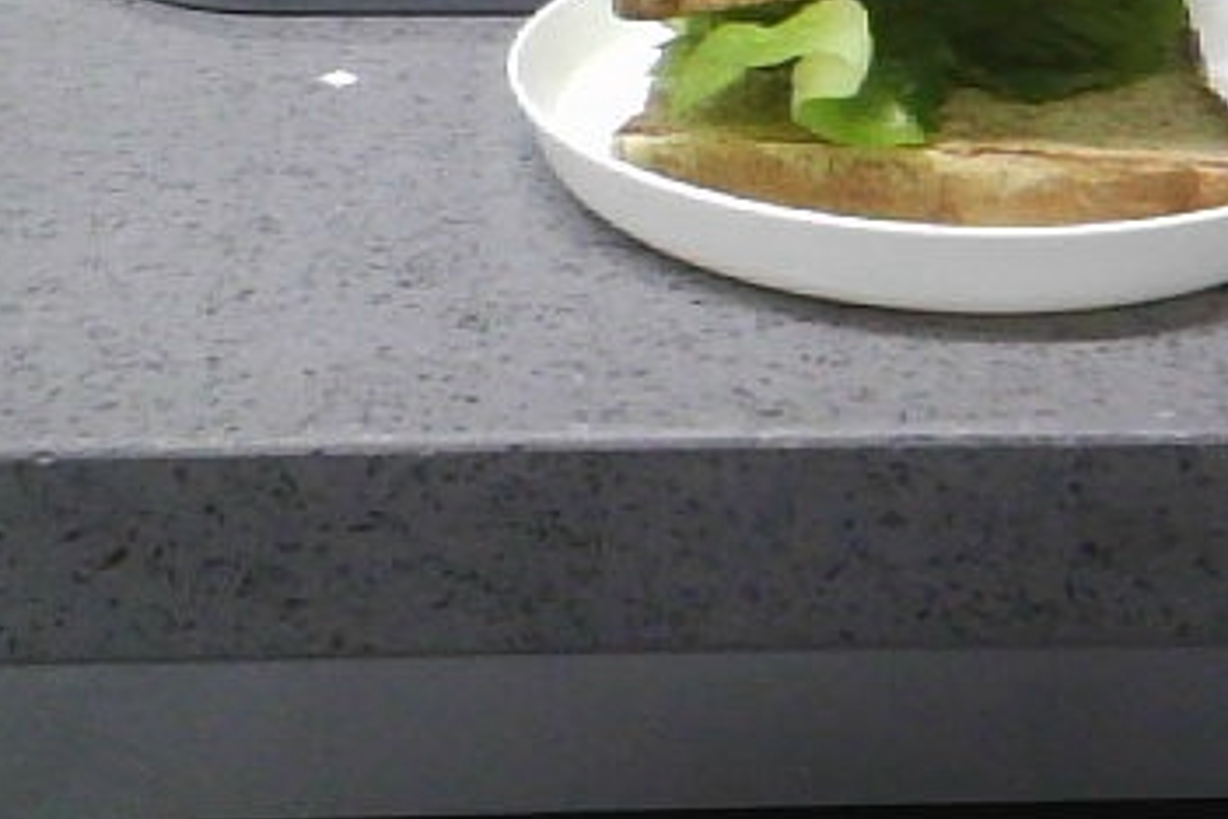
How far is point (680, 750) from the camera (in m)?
0.309
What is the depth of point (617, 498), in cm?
26.5
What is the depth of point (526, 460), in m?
0.262
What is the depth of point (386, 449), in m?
0.261
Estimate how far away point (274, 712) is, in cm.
30.2
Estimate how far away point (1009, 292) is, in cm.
28.2
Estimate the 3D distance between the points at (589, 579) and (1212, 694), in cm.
11.8
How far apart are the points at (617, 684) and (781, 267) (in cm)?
8.0
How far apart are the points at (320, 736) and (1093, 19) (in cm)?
19.9
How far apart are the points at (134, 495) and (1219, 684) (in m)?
0.187
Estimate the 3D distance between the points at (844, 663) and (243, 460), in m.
0.111
